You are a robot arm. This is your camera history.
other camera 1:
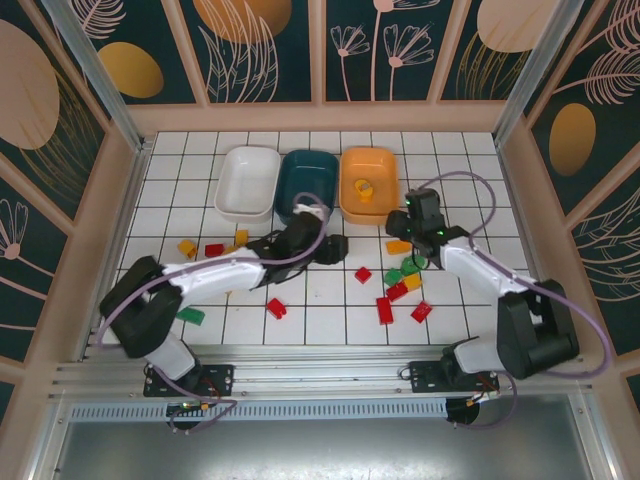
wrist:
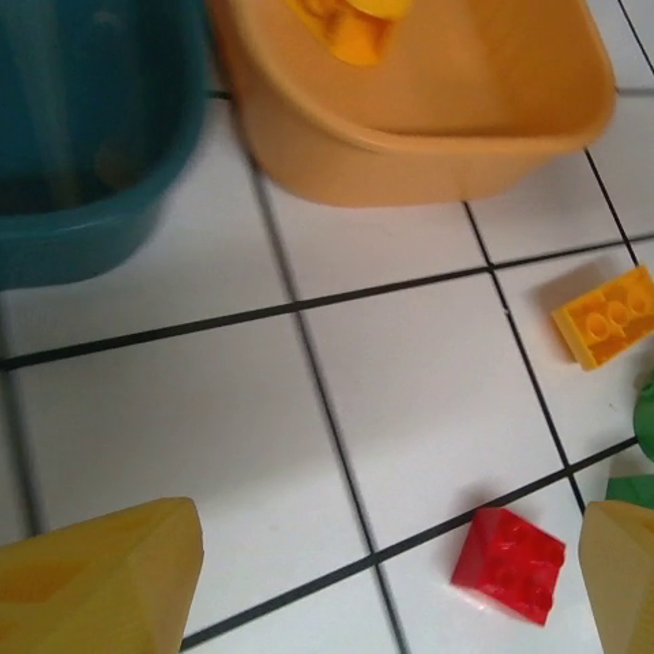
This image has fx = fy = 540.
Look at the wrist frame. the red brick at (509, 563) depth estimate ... 20 centimetres.
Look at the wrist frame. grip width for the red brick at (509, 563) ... 4 centimetres.
